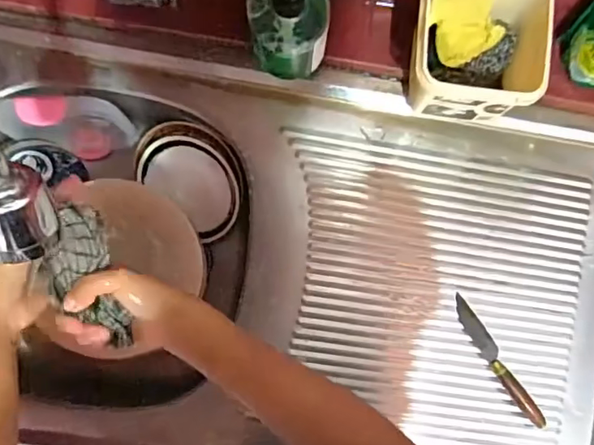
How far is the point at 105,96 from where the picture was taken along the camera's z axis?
681mm

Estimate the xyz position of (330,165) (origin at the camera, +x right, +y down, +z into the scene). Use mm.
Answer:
(44, -62, 640)

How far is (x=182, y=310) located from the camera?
17.09 inches

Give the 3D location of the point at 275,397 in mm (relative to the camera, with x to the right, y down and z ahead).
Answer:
(-16, 144, 412)

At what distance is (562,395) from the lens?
1.930ft

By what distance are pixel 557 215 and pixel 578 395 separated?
0.737ft

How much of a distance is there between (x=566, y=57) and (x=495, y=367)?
1.216 feet

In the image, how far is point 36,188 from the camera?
345 mm

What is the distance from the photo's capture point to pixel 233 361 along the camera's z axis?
426 millimetres

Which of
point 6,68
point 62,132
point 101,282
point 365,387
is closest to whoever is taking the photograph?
point 101,282

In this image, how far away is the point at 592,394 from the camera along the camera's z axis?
1.942 ft

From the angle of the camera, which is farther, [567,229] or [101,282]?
[567,229]

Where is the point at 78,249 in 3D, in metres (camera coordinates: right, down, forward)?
(-0.166, 0.024, 0.419)

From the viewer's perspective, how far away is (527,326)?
609 millimetres

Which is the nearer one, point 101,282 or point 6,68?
point 101,282

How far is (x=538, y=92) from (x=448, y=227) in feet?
0.586

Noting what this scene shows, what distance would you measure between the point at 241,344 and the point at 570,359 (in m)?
0.419

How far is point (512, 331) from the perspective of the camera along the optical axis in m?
0.605

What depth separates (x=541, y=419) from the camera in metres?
0.576

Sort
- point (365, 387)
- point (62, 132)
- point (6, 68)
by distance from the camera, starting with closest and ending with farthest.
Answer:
1. point (365, 387)
2. point (6, 68)
3. point (62, 132)

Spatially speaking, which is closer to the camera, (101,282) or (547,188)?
(101,282)

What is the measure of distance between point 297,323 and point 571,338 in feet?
1.097

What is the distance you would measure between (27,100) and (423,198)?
17.85 inches
